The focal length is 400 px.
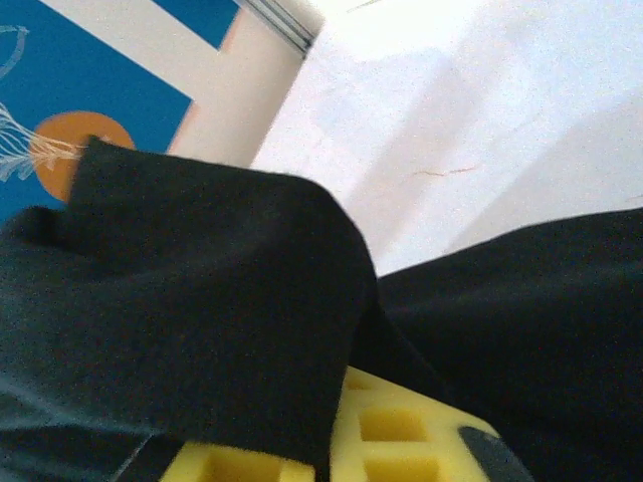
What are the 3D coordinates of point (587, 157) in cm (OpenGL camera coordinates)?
(20.5, 6.4, -29.9)

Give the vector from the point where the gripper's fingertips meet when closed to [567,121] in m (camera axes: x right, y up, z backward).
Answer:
(0.203, 0.133, -0.229)

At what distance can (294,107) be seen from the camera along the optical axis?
70.9cm

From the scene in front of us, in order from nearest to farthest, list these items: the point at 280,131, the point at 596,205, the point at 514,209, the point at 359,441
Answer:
the point at 359,441
the point at 596,205
the point at 514,209
the point at 280,131

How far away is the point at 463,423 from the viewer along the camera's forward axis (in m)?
0.065

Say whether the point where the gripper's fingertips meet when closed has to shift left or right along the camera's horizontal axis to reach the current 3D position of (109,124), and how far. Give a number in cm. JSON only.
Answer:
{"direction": "left", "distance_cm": 36.2}

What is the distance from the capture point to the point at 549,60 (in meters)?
0.357

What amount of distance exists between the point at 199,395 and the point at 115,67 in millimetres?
754

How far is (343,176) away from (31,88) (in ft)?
1.655

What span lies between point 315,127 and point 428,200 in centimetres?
29.0

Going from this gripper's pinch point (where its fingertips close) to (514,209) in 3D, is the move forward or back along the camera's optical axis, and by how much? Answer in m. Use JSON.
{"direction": "forward", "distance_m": 0.233}

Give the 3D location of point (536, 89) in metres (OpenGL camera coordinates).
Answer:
(0.197, 0.138, -0.356)

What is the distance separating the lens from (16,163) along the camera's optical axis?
0.609 metres

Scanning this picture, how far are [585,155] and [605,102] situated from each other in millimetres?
46

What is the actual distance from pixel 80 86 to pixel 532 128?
666mm

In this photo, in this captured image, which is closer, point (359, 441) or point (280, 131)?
point (359, 441)

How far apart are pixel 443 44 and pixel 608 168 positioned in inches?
10.63

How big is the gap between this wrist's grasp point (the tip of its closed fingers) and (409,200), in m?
0.345

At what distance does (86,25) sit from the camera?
2.058ft

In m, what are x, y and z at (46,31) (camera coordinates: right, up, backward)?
(-0.418, 0.321, -0.600)

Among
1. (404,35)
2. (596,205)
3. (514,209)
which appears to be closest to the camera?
(596,205)

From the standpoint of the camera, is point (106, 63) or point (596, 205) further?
point (106, 63)

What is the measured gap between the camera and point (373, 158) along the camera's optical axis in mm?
489

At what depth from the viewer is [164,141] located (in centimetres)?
72.8

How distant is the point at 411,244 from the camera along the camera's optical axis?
1.291 feet

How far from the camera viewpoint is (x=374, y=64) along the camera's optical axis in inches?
22.45
